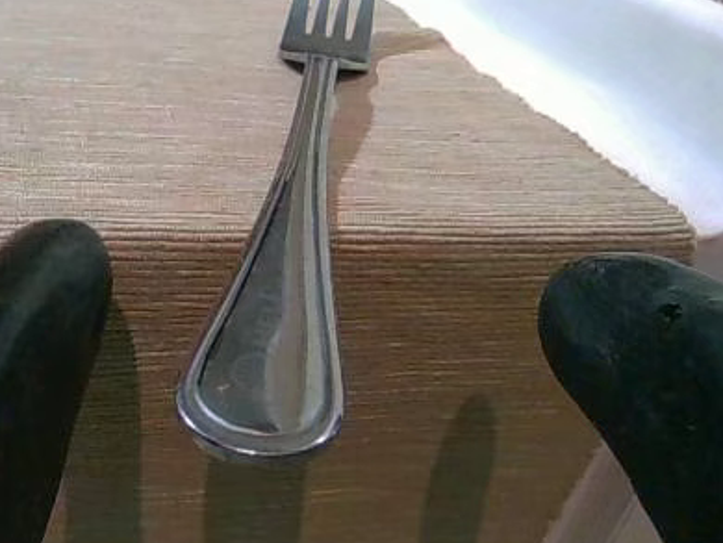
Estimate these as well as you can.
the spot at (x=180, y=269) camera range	0.118 meters
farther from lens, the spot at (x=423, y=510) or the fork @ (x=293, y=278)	the spot at (x=423, y=510)
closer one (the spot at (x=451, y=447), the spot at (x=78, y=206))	the spot at (x=78, y=206)
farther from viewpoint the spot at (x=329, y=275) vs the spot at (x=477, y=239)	the spot at (x=477, y=239)
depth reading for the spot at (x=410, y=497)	0.171 meters
